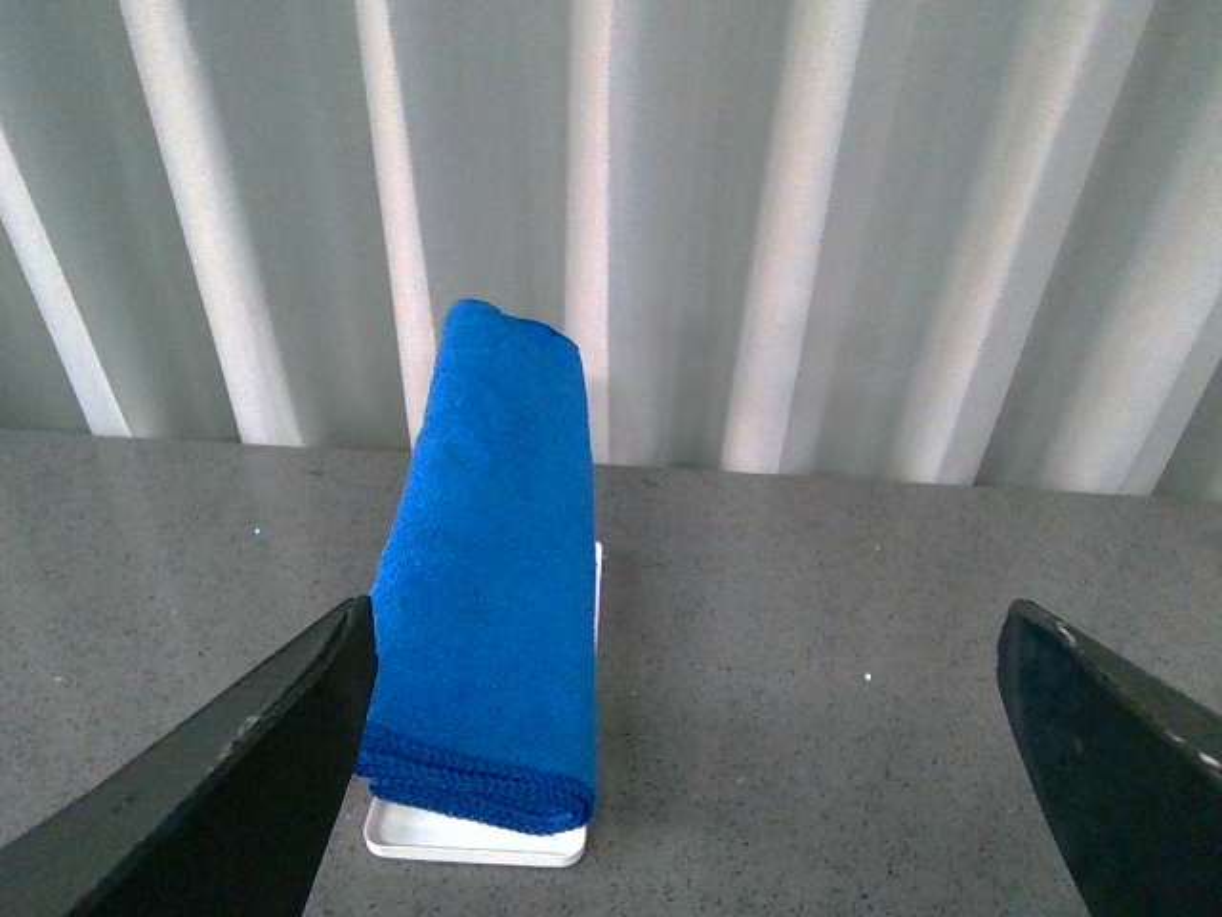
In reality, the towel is 10.5 cm wide.
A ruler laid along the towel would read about 33.1 cm.
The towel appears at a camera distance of 33.4 cm.
